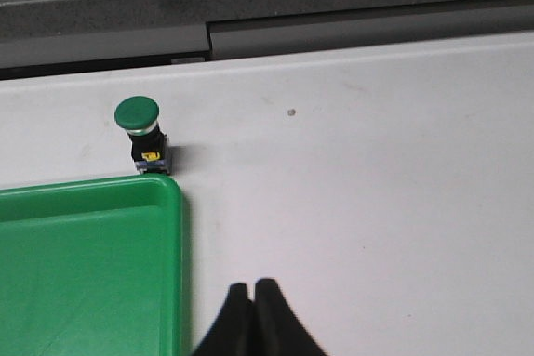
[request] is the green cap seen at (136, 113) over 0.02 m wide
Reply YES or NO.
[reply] YES
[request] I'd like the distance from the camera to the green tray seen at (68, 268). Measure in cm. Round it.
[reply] about 39 cm
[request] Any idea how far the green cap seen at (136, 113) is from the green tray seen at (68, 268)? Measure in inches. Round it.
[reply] about 6 in
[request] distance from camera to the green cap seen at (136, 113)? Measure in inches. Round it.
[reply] about 15 in
